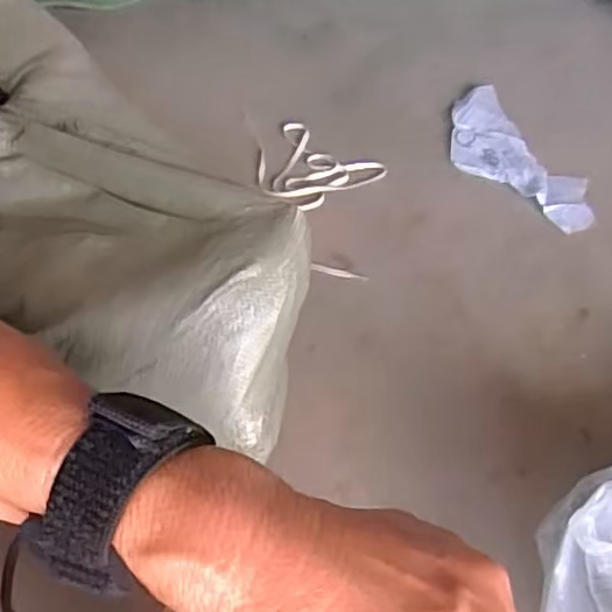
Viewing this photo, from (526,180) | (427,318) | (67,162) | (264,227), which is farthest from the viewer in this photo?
(526,180)

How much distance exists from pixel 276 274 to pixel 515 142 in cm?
54.3

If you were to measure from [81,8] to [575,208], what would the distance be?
0.841 m

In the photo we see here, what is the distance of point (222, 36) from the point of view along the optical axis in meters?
1.218

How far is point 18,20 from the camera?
0.855 m

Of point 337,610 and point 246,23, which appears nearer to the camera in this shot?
point 337,610

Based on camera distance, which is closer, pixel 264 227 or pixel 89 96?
pixel 264 227

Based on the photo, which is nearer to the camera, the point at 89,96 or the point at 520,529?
the point at 520,529

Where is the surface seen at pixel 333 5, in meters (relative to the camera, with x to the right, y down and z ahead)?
(0.051, -0.518, 1.307)

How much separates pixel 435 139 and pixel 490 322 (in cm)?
34.1

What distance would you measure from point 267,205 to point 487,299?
0.324m

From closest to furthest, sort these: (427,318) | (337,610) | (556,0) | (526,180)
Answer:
(337,610), (427,318), (526,180), (556,0)

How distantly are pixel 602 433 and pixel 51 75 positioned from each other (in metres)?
0.711

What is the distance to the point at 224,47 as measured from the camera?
119.2 centimetres

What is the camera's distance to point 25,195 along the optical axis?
2.621 ft

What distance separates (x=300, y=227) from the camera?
26.81 inches

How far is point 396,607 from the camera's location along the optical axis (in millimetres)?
183

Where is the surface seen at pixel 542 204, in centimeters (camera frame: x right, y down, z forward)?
(31.4, -13.3, 95.9)

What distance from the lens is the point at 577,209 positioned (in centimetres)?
94.2

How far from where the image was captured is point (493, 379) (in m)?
0.781

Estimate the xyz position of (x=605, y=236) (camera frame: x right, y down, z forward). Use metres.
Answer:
(0.381, -0.088, 0.913)

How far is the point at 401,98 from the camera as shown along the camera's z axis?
1121 millimetres

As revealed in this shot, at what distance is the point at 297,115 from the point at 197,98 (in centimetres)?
14.7
